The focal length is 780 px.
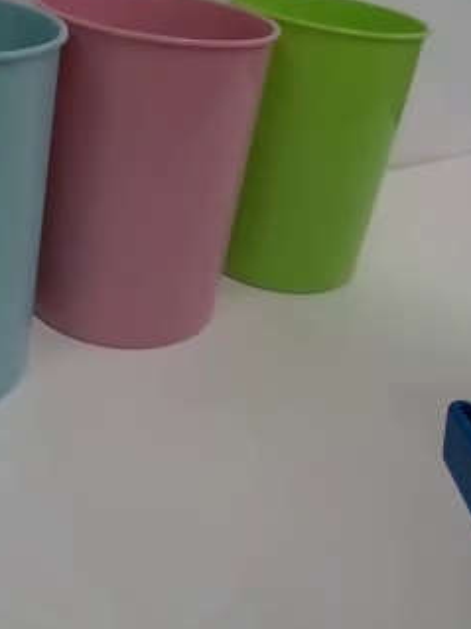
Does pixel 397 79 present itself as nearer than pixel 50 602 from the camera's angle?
No

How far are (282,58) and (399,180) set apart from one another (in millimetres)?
416

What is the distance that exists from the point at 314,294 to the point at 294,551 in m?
0.277

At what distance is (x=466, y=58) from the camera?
36.45 inches

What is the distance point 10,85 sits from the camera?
14.05 inches

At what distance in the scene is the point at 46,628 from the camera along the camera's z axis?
359mm

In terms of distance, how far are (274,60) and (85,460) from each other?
12.20 inches

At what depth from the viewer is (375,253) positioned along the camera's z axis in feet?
2.467

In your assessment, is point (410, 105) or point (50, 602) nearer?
point (50, 602)

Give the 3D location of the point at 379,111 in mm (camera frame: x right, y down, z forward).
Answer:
(109, -154, 584)

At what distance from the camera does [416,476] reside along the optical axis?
0.492 metres

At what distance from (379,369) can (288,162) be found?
0.549ft

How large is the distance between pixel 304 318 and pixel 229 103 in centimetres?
21.1

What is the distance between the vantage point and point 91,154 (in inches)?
18.31

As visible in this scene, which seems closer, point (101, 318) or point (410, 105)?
point (101, 318)

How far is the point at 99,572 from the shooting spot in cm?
38.9

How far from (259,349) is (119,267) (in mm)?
130

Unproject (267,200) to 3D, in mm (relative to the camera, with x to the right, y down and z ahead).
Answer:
(25, -91, 610)

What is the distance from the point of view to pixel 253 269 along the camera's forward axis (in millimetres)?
644

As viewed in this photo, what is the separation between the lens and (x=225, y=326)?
23.41 inches

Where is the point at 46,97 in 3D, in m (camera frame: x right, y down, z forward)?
(-0.100, -0.114, 0.392)

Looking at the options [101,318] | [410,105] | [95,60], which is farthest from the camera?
[410,105]

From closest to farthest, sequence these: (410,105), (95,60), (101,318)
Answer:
(95,60), (101,318), (410,105)
